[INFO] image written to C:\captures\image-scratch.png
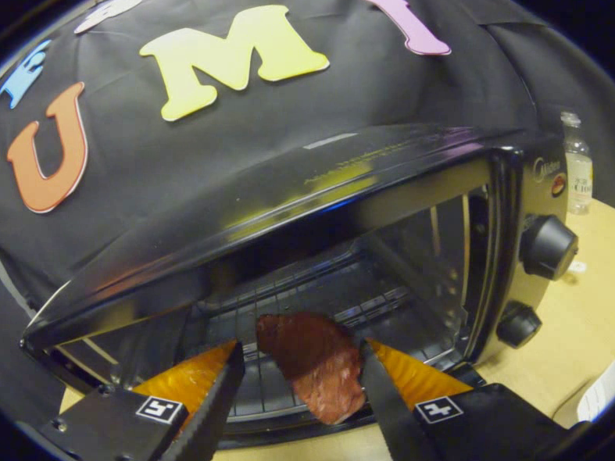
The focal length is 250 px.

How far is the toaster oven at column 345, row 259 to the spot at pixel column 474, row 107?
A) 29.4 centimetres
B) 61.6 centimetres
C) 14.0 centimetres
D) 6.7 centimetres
B)
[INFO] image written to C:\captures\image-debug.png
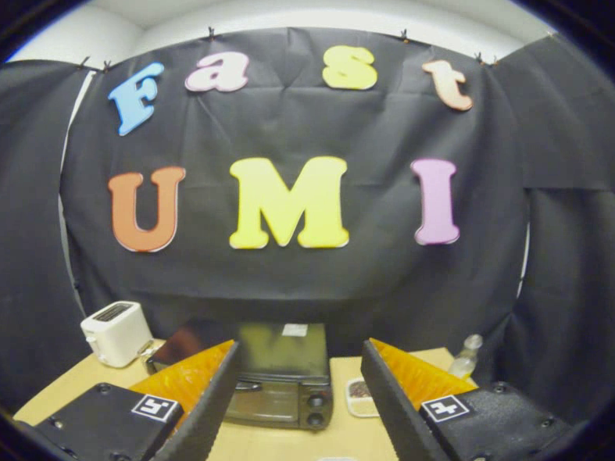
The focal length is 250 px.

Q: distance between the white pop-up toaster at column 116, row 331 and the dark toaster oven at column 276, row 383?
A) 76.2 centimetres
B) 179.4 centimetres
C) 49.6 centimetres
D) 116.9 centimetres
C)
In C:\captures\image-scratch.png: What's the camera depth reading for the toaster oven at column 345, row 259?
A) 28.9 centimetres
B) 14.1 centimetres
A)
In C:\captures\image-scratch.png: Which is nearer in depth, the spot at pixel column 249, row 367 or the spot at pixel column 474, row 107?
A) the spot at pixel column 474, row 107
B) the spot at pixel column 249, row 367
B)
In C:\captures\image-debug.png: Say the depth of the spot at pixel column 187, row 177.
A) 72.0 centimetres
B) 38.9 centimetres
A)
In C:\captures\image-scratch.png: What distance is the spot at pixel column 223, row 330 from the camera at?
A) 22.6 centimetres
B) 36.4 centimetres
A)
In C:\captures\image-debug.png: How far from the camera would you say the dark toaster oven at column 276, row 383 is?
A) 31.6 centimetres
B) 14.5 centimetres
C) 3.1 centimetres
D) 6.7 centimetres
A)
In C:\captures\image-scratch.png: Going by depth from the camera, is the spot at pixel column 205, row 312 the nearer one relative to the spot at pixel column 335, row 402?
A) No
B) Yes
A)
